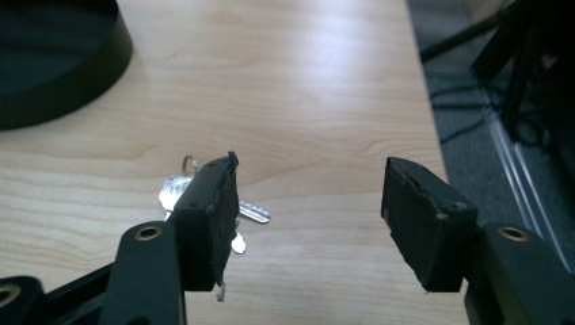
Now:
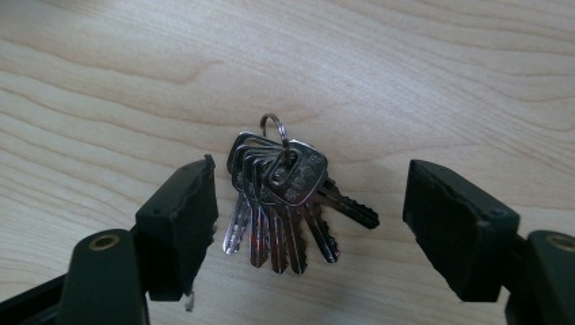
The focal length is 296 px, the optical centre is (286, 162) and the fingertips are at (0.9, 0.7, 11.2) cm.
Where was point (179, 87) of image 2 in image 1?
[131, 161]
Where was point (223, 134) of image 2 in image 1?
[158, 181]
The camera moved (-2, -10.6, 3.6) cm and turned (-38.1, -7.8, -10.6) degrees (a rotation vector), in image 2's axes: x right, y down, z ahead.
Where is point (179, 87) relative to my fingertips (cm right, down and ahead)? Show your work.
Match in image 1: (131, 161)
Lens distortion: small
Without the rotation = (131, 161) rotated by (38.1, 7.8, 10.6) degrees = (167, -98)
Shift in y = -98 - 87 = -185 px
Pixels from centre = -98 - 162 = -260 px
Depth = (focal length · move down - pixels from centre · move ahead) / shift = (296 · (-10.6) - (-260) · 3.6) / (-185) = (-3137.6 - (-936)) / (-185) = -2201.6 / (-185) = 11.9 cm
Right of the camera = (x - centre x) · depth / focal length = (179 - 286) · 11.9 / 296 = -4.3 cm
Down from the camera = (y - centre y) · depth / focal length = (87 - 162) · 11.9 / 296 = -3.0 cm
From the fingertips = (right, down, depth) - fingertips = (-4.3, -3.0, 11.9) - (0.9, 0.7, 11.2) = (-5.2, -3.7, 0.7) cm
Between the fingers? no
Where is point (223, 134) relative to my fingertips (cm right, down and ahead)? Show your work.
Match in image 1: (158, 181)
Lens distortion: small
Without the rotation = (158, 181) rotated by (38.1, 7.8, 10.6) degrees = (200, -62)
Shift in y = -62 - 134 = -196 px
Pixels from centre = -62 - 162 = -224 px
Depth = (focal length · move down - pixels from centre · move ahead) / shift = (296 · (-10.6) - (-224) · 3.6) / (-196) = (-3137.6 - (-806.4)) / (-196) = -2331.2 / (-196) = 11.9 cm
Right of the camera = (x - centre x) · depth / focal length = (223 - 286) · 11.9 / 296 = -2.5 cm
Down from the camera = (y - centre y) · depth / focal length = (134 - 162) · 11.9 / 296 = -1.1 cm
From the fingertips = (right, down, depth) - fingertips = (-2.5, -1.1, 11.9) - (0.9, 0.7, 11.2) = (-3.4, -1.8, 0.7) cm
Between the fingers? maybe
